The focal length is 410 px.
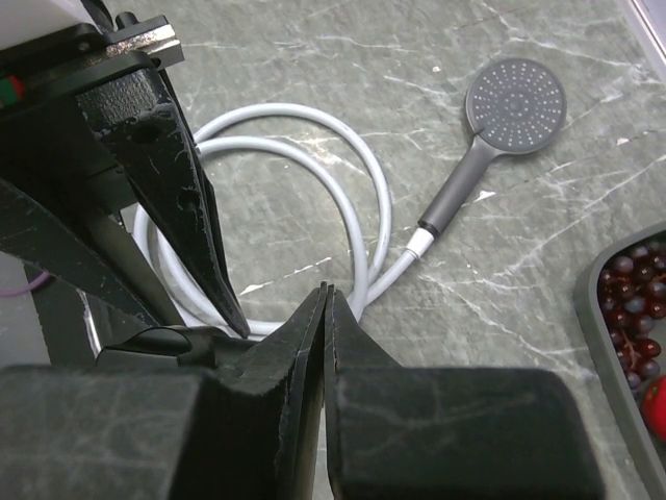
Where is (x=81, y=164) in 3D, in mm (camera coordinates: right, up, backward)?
(-85, 27, -133)

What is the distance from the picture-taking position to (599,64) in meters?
0.535

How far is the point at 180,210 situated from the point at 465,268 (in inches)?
15.70

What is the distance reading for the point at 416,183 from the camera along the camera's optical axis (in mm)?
500

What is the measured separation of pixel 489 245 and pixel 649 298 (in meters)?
0.172

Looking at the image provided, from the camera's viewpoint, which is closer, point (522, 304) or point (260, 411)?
point (260, 411)

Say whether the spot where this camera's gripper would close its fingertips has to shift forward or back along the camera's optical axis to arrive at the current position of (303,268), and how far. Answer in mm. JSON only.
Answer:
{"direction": "forward", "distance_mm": 330}

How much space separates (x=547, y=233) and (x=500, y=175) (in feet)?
0.298

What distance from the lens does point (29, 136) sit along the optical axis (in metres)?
0.109

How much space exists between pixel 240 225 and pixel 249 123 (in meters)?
0.131

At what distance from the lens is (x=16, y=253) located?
120mm

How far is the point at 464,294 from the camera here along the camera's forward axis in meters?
0.477

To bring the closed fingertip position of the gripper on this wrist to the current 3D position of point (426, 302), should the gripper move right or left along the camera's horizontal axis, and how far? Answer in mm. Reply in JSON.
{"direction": "right", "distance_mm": 104}

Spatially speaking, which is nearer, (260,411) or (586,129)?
(260,411)

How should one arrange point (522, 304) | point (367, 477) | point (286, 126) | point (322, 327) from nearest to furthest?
point (367, 477) < point (322, 327) < point (522, 304) < point (286, 126)

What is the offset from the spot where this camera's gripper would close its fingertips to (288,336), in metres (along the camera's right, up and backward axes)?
(-0.007, -0.003, 0.052)

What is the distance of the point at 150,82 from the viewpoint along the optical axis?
108 millimetres

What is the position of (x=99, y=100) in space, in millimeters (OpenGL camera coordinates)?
(-62, 38, -104)

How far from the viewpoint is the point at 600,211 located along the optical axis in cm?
49.9

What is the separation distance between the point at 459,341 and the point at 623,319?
0.569ft

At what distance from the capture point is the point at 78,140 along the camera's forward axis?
12.1 centimetres

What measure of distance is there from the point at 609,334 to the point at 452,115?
0.313 metres

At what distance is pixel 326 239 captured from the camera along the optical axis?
486 mm

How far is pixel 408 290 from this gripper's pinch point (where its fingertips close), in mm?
340

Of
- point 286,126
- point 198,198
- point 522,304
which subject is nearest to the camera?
point 198,198

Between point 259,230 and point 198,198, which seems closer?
point 198,198

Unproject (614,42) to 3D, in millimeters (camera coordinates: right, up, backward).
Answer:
(367, 275, -542)
